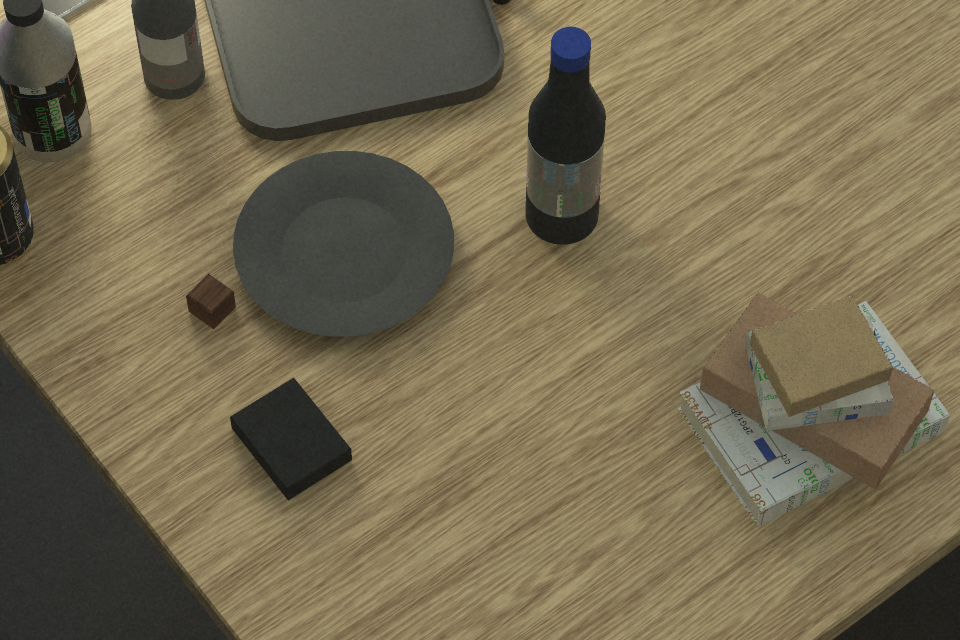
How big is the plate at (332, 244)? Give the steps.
Actual size ≈ 17.7 cm
Endpoints: (233, 244), (453, 244)
Size in pixels = 453 - 233 = 220 px
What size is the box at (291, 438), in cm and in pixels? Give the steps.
Actual size ≈ 8.2 cm
Endpoints: (260, 398), (322, 478)
Size in pixels = √((322 - 260)² + (478 - 398)²) = 101 px
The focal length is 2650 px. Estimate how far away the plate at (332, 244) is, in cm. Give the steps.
Depth = focal length × actual size / size in pixels = 2650 × 17.7 / 220 = 213.2 cm
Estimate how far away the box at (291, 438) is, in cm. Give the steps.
Depth = focal length × actual size / size in pixels = 2650 × 8.2 / 101 = 215.1 cm
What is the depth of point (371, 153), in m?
2.182
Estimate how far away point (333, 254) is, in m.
2.144
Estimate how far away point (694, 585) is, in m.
1.997
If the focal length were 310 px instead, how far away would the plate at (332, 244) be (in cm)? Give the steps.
Depth = focal length × actual size / size in pixels = 310 × 17.7 / 220 = 24.9 cm
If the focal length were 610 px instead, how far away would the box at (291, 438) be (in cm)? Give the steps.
Depth = focal length × actual size / size in pixels = 610 × 8.2 / 101 = 49.5 cm
